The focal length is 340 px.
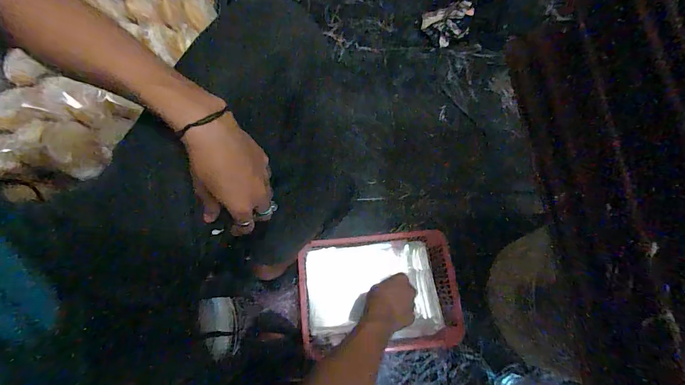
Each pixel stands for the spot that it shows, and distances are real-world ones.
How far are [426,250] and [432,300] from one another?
0.09 meters

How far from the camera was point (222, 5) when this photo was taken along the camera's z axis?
32.73 inches

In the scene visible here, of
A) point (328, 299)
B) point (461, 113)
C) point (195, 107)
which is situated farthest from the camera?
point (461, 113)

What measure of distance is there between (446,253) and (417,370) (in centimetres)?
22.1

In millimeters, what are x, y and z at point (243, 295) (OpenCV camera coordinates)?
(-184, 190, 624)

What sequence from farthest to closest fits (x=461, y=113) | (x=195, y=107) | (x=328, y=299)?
1. (x=461, y=113)
2. (x=328, y=299)
3. (x=195, y=107)

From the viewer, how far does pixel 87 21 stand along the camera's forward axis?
11.63 inches

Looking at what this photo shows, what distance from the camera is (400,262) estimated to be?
63.1 cm

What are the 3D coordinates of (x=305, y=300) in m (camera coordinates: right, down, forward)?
(-0.066, 0.193, 0.604)

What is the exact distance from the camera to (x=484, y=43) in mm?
842

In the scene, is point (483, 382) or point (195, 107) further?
point (483, 382)

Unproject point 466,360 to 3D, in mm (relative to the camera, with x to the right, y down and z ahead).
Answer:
(228, 310, 621)

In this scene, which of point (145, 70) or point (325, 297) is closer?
point (145, 70)

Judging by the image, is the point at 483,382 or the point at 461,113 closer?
the point at 483,382

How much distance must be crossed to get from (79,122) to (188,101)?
429 mm

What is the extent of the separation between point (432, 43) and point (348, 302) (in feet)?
2.20

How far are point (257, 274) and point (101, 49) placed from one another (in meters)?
0.45

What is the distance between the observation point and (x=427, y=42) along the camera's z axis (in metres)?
0.86

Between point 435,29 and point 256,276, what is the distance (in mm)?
726

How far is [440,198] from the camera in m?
0.73

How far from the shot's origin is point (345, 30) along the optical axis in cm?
88.2

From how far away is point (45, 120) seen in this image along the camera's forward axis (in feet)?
1.89

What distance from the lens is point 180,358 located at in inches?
15.05
